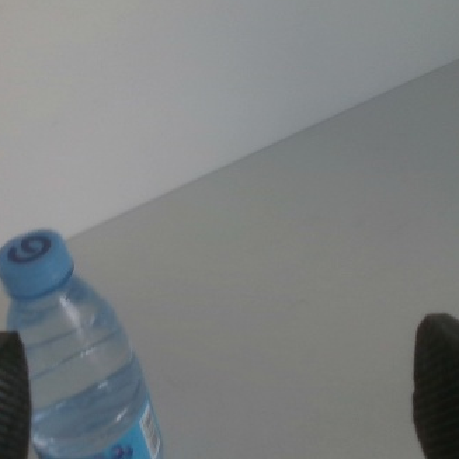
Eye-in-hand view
* **up/down move to align with the bottle (tool frame):** Down: 13.7cm
* **the bottle side-to-side offset from the gripper axis:** Left: 6.1cm
* **the bottle approach depth from the fingertips:** 15.3cm
